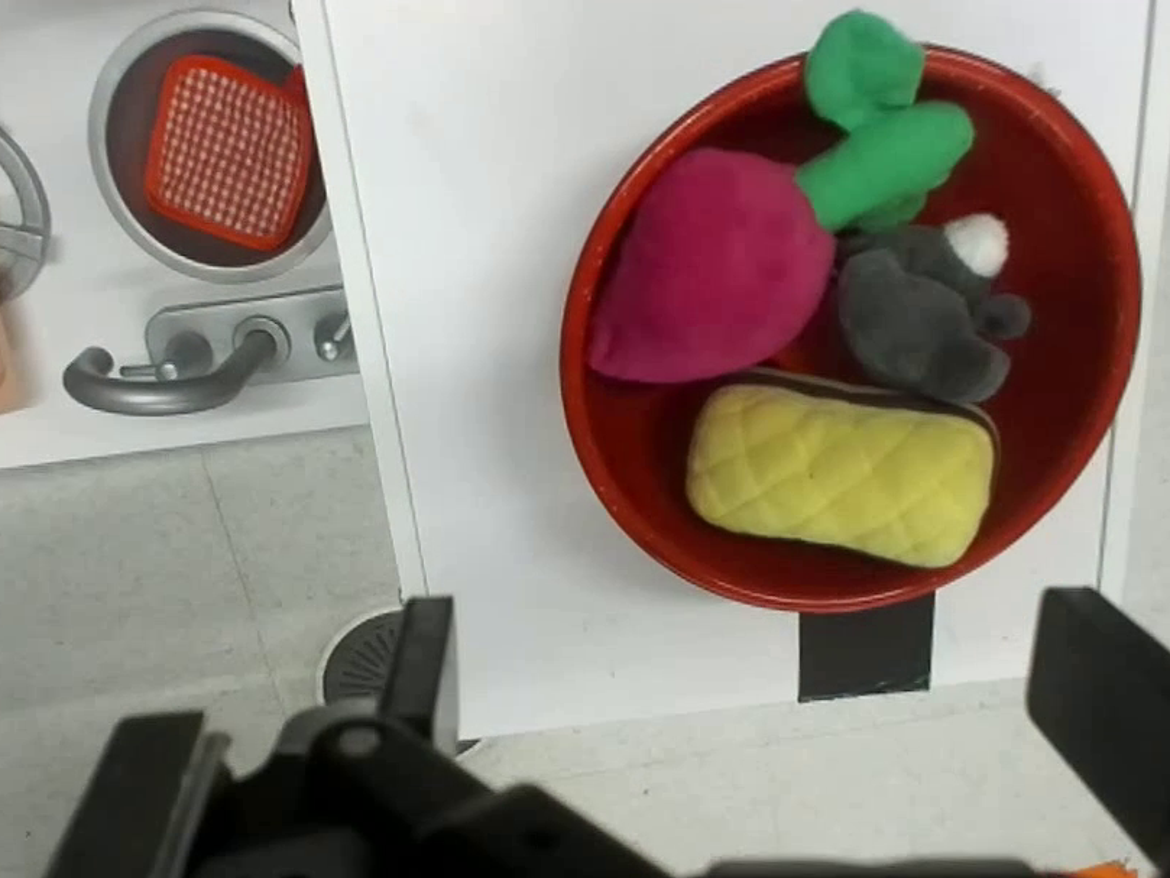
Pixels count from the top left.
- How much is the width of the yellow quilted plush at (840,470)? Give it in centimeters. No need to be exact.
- 4 centimeters
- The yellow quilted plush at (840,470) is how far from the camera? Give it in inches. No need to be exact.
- 12 inches
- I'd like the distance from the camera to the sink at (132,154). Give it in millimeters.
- 659 millimeters
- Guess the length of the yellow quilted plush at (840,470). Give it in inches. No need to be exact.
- 3 inches
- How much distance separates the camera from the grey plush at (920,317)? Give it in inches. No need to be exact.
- 11 inches
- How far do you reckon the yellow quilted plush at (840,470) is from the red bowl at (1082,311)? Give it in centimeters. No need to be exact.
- 8 centimeters
